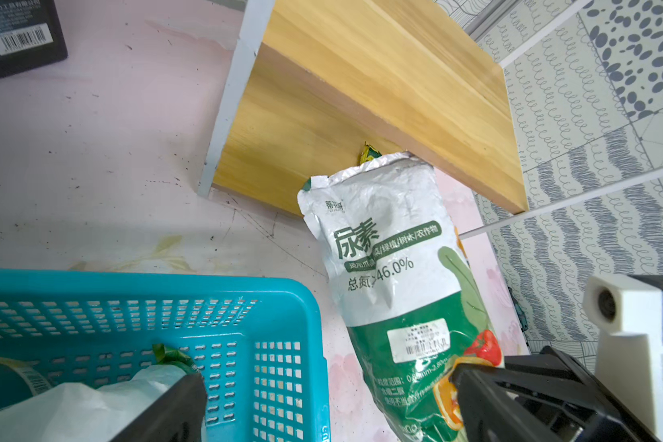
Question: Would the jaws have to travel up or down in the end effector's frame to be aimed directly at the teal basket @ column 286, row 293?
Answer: It's down in the gripper's frame.

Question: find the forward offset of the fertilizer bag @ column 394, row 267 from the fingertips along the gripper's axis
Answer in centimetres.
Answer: About 9.1 centimetres along the axis.

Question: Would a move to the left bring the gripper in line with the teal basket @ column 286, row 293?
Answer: yep

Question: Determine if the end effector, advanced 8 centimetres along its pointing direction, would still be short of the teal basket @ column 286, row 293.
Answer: yep

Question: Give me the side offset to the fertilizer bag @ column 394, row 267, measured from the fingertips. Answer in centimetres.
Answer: It comes to 4.1 centimetres right.

